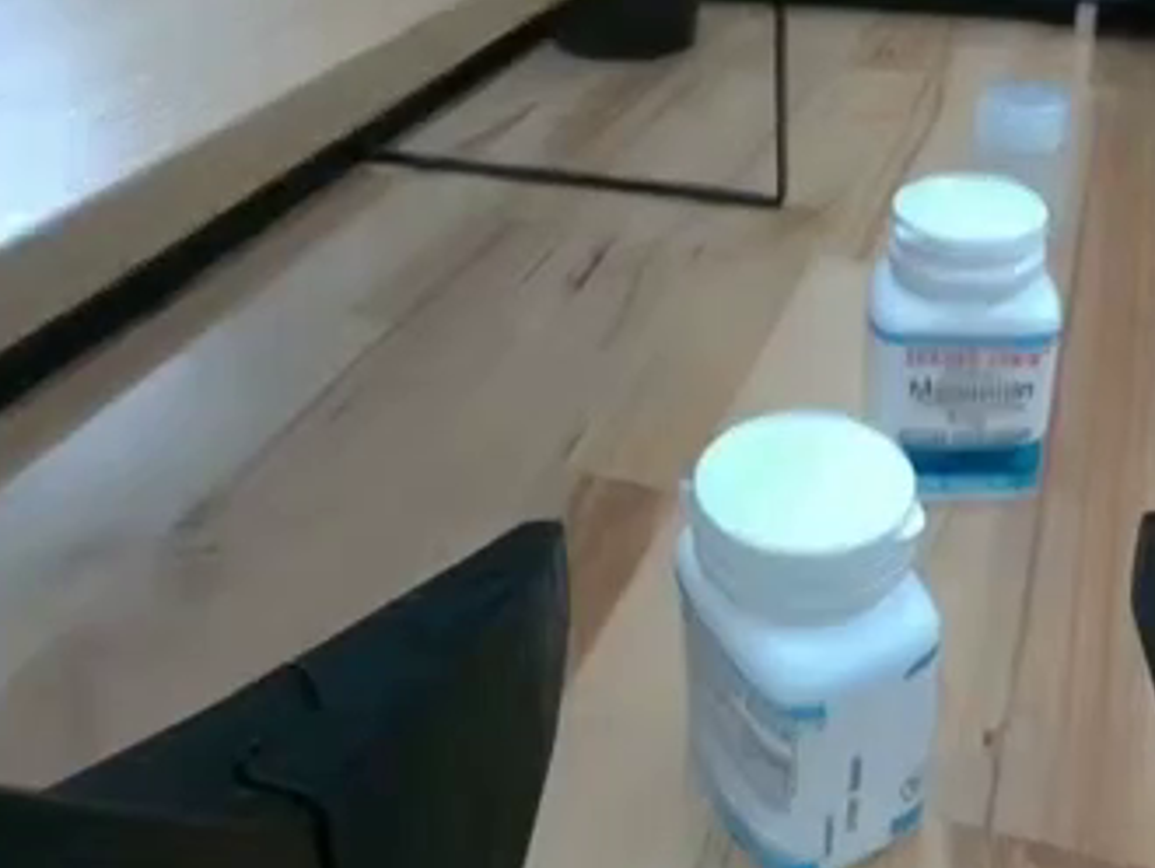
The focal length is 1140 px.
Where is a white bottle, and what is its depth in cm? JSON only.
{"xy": [810, 607], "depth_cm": 19.0}
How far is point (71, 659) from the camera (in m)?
0.28
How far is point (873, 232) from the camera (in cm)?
46.0
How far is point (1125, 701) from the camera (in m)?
0.26
